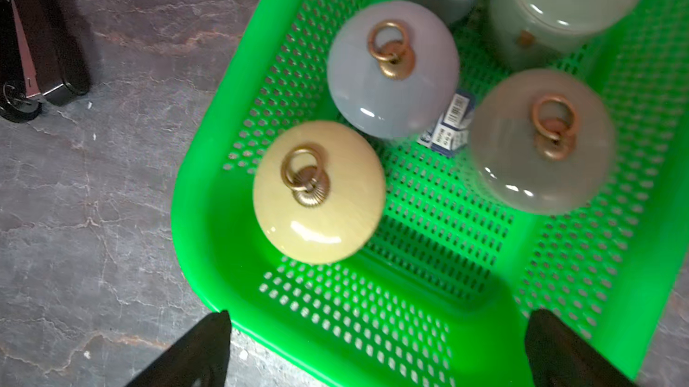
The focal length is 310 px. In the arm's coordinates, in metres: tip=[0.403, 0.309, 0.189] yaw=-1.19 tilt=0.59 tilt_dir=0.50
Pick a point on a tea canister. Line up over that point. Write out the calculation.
Tea canister: pixel (318, 190)
Going straight down, the gripper lands at: (390, 246)
Gap right in the image ≈ -0.037 m
Gap up in the image ≈ 0.042 m
Image right, in the arm's axes = (cos(yaw), sin(yaw)) = (cos(-1.19), sin(-1.19)) = (0.372, -0.928)
Image up, in the arm's axes = (-sin(yaw), cos(yaw)) = (0.928, 0.372)
Move = gap right × image right + gap up × image up = -0.037 × (0.372, -0.928) + 0.042 × (0.928, 0.372) = (0.025, 0.050) m
Goal = tip + move = (0.403, 0.309) + (0.025, 0.050) = (0.428, 0.359) m
Distance to move = √(0.025² + 0.050²) = 0.056 m
Lined up before the move (within 0.02 m)? 0.056 ≥ 0.02, so no
